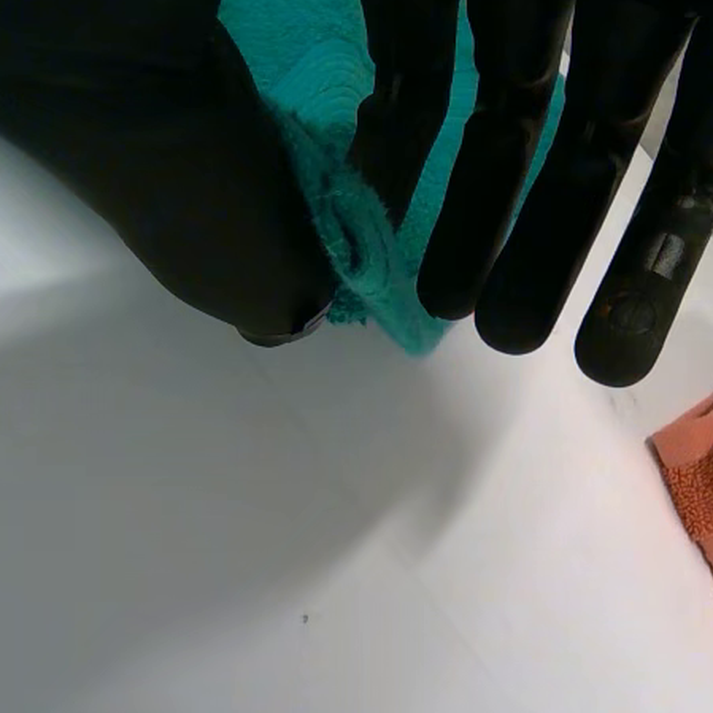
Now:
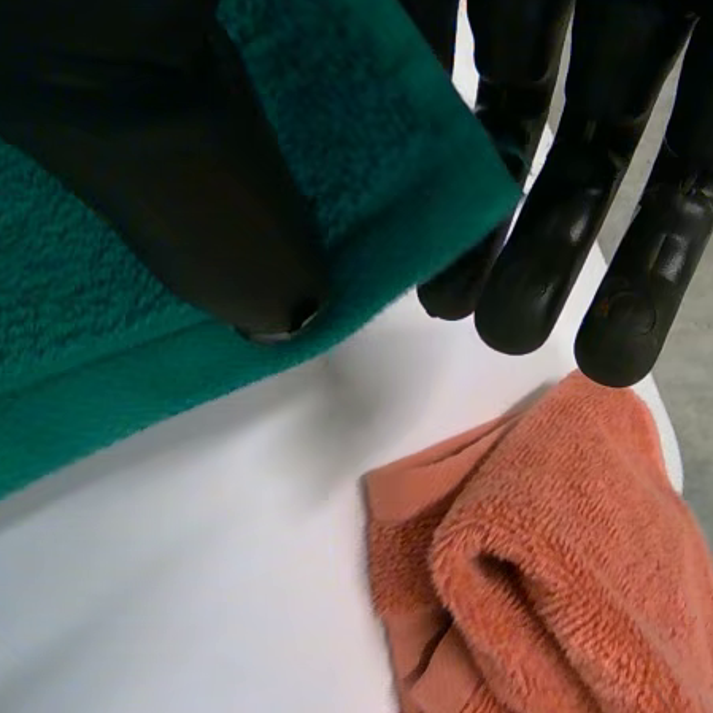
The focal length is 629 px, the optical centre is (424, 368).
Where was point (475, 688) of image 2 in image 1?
out of view
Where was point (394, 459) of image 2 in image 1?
[660, 427]
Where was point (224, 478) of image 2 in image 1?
[574, 441]
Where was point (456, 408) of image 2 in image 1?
[682, 388]
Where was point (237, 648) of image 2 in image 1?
[623, 556]
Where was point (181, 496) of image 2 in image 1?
[557, 453]
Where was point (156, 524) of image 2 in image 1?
[553, 471]
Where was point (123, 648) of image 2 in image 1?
[567, 549]
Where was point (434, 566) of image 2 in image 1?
out of view
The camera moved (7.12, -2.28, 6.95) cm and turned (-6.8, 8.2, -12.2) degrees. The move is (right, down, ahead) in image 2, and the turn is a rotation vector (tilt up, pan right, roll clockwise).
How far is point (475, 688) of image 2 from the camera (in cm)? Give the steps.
In image 1: out of view, so can't triangulate
Estimated depth: about 17.9 cm
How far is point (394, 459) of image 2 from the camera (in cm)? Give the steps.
In image 1: (660, 427)
Lens distortion: small
With the camera's turn undone = (660, 427) rotated by (6.8, -8.2, 12.2) degrees = (552, 389)
Disparity in x = 552 - 394 = 158 px
Pixels from centre = 552 - 424 = 128 px
Depth = (focal length * move right - pixels from centre * move ahead) / disparity = (629 * 7.12 - 128 * 6.95) / 158 = (4478.48 - 889.6) / 158 = 3588.88 / 158 = 22.7 cm
